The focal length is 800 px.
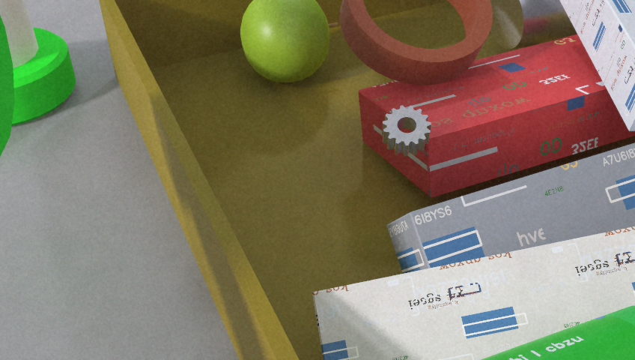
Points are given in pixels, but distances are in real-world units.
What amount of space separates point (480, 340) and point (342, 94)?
289 mm

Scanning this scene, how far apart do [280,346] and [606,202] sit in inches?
7.94

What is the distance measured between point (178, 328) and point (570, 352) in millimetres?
211

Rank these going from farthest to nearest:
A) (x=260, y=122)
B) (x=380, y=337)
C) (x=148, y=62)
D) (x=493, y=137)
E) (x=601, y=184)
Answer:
1. (x=148, y=62)
2. (x=260, y=122)
3. (x=493, y=137)
4. (x=601, y=184)
5. (x=380, y=337)

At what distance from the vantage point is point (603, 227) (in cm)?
40.8

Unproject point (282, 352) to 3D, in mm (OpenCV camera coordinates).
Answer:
(-13, 65, 302)

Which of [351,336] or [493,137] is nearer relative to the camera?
[351,336]

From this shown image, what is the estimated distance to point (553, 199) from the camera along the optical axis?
1.330 ft

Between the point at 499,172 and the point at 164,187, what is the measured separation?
208mm

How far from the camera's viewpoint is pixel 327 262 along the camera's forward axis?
44.5 centimetres

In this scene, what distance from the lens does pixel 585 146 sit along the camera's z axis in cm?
48.8

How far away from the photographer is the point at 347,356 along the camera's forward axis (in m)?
0.339

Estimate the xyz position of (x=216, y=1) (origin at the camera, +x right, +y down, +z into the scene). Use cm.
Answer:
(-7.8, -13.8, 62.0)

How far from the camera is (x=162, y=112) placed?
442mm

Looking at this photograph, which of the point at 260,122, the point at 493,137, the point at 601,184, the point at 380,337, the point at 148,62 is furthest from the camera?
the point at 148,62

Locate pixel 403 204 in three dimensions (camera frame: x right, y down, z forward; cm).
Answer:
(5.2, 1.5, 48.3)

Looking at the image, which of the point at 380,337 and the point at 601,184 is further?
the point at 601,184

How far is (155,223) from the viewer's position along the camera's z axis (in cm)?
48.3

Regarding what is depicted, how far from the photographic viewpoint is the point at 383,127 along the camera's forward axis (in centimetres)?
43.9

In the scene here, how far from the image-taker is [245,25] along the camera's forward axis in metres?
0.574

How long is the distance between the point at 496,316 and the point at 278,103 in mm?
288

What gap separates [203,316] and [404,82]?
0.198 m
